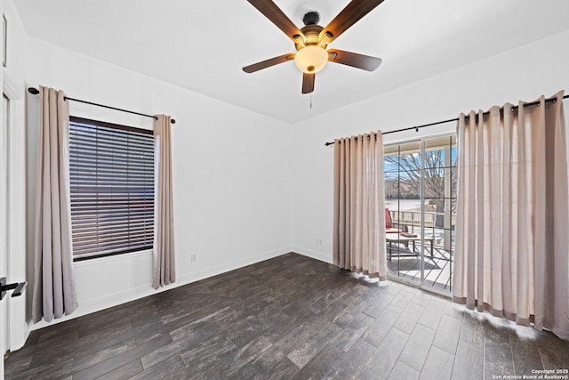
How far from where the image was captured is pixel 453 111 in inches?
104

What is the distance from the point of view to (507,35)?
2.06 m

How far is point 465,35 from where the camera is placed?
2.06 meters

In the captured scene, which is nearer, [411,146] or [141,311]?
[141,311]

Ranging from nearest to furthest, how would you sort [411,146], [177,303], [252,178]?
[177,303] → [411,146] → [252,178]

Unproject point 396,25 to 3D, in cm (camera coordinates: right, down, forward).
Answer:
(96, -141, 194)

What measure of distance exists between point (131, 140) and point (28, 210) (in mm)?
1142

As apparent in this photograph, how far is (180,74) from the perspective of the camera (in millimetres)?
2754

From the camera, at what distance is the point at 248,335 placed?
207cm

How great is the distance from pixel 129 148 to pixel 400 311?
3.62 metres

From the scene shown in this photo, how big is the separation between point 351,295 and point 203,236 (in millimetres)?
2187

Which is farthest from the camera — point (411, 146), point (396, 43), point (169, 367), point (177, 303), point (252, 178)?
point (252, 178)

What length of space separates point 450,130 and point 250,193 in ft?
9.72

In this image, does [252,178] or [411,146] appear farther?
[252,178]

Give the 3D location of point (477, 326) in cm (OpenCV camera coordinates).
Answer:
(187, 131, 219)

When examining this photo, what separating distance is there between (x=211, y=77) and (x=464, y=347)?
3.77m

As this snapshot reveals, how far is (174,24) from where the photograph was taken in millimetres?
1952

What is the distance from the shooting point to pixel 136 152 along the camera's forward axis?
2.78 meters

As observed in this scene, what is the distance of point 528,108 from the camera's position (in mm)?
2146

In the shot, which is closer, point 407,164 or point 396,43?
point 396,43

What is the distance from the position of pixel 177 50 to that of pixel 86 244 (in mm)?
2261

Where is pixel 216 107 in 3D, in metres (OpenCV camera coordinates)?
(-1.04, -1.27, 3.47)

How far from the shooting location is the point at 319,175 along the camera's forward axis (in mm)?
4145
